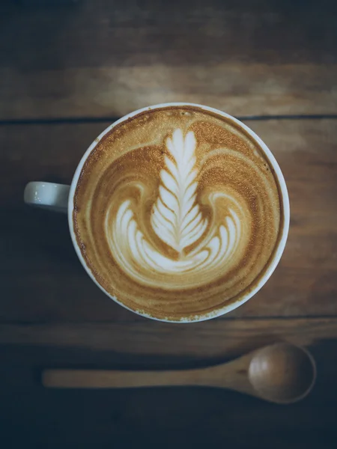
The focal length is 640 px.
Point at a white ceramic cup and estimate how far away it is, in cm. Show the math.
Location: (67, 206)
Opposite edges: (26, 185), (287, 226)
Size in the image = sqrt((287 - 26)^2 + (226 - 185)^2) = 264 px
Physical size: about 12.3 cm
Depth = focal length * physical size / size in the image = 640 * 12.3 / 264 = 29.8 cm
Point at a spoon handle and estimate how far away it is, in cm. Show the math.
Location: (120, 379)
Opposite edges: (42, 379), (205, 377)
Size in the image = sqrt((205 - 42)^2 + (379 - 377)^2) = 163 px
Physical size: about 8.6 cm
Depth = focal length * physical size / size in the image = 640 * 8.6 / 163 = 33.8 cm
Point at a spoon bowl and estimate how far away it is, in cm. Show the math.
Location: (282, 373)
Opposite edges: (248, 372), (315, 374)
Size in the image = sqrt((315 - 248)^2 + (374 - 372)^2) = 67 px
Physical size: about 3.6 cm
Depth = focal length * physical size / size in the image = 640 * 3.6 / 67 = 34.4 cm
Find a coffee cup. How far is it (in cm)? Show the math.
Location: (174, 212)
Opposite edges: (28, 183), (287, 233)
Size in the image = sqrt((287 - 28)^2 + (233 - 183)^2) = 264 px
Physical size: about 12.2 cm
Depth = focal length * physical size / size in the image = 640 * 12.2 / 264 = 29.6 cm
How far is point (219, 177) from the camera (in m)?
0.296
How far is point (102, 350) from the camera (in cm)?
34.2
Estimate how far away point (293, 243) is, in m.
0.338
